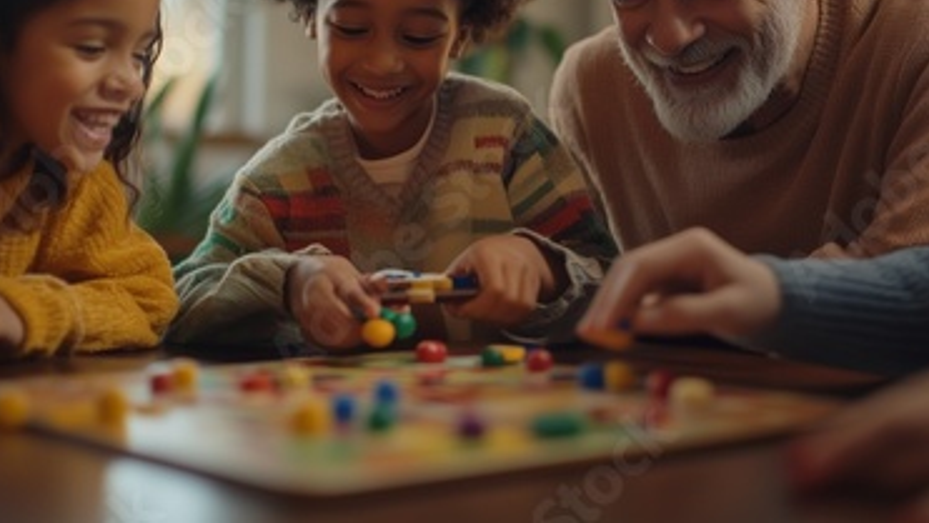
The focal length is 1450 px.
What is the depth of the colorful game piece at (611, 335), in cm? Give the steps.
Edges: (587, 342), (632, 333)
Physical span ~ 3.2 cm
Span in the image = sqrt((632 - 587)**2 + (342 - 333)**2) = 46 px
Depth = focal length * physical span / span in the image = 1450 * 3.2 / 46 = 100.9 cm
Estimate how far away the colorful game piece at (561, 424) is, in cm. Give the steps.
Edges: (530, 427), (585, 421)
Physical span ~ 3.1 cm
Span in the image = sqrt((585 - 530)**2 + (427 - 421)**2) = 55 px
Depth = focal length * physical span / span in the image = 1450 * 3.1 / 55 = 81.7 cm
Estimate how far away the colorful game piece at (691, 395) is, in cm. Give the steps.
Edges: (668, 393), (714, 393)
Physical span ~ 3.0 cm
Span in the image = 714 - 668 = 46 px
Depth = focal length * physical span / span in the image = 1450 * 3.0 / 46 = 94.6 cm
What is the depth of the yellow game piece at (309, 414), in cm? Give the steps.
Edges: (288, 417), (331, 417)
Physical span ~ 2.4 cm
Span in the image = 331 - 288 = 43 px
Depth = focal length * physical span / span in the image = 1450 * 2.4 / 43 = 80.9 cm
